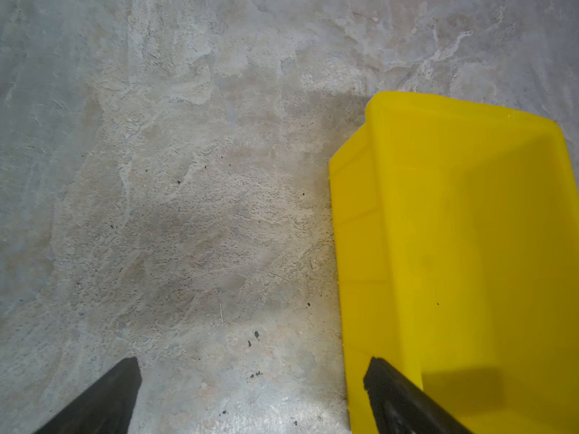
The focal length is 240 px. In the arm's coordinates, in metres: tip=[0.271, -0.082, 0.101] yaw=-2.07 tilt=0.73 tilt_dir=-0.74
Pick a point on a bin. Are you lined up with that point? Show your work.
Bin: at (473, 299)
Spot straight below the gripper: (230, 324)
Error right in the picture ~ 0.232 m
Error up in the picture ~ 0.014 m
Picture right, in the arm's axes = (cos(yaw), sin(yaw)) = (cos(-2.07), sin(-2.07)) = (-0.479, -0.878)
Picture up, in the arm's axes = (-sin(yaw), cos(yaw)) = (0.878, -0.479)
Move = error right * picture right + error up * picture up = 0.232 * (-0.479, -0.878) + 0.014 * (0.878, -0.479) = (-0.099, -0.210) m
New position = tip + move = (0.271, -0.082) + (-0.099, -0.210) = (0.172, -0.292) m
Distance to move = sqrt((-0.099)**2 + (-0.210)**2) = 0.232 m
Lined up (within 0.02 m)? 0.232 >= 0.02, so no
